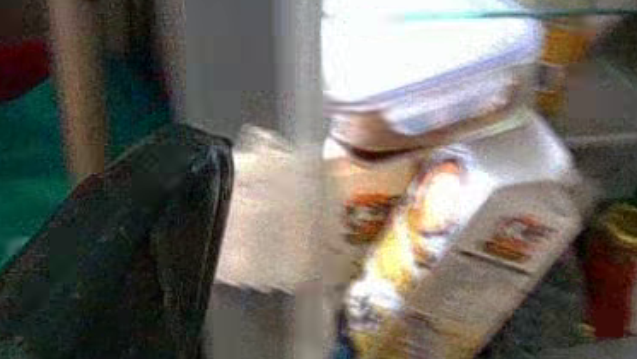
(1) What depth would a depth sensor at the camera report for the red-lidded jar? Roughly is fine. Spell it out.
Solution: seventeen inches
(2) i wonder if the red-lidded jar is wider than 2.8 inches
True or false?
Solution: false
